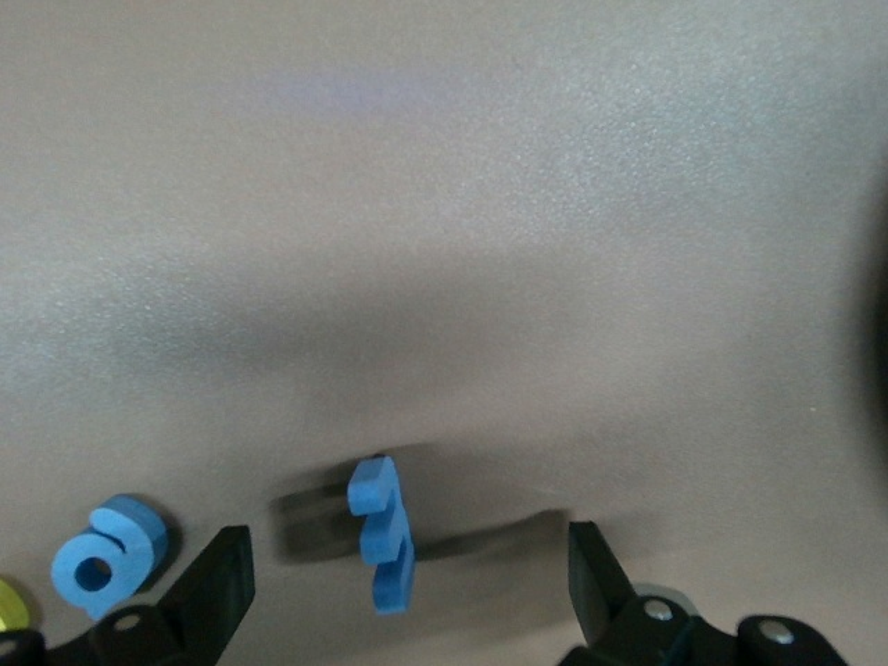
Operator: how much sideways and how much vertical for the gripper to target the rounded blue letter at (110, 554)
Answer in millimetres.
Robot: left by 84 mm, down by 0 mm
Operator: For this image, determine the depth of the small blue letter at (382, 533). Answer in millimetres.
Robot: around 132 mm
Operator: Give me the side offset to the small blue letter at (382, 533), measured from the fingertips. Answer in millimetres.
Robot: left by 5 mm
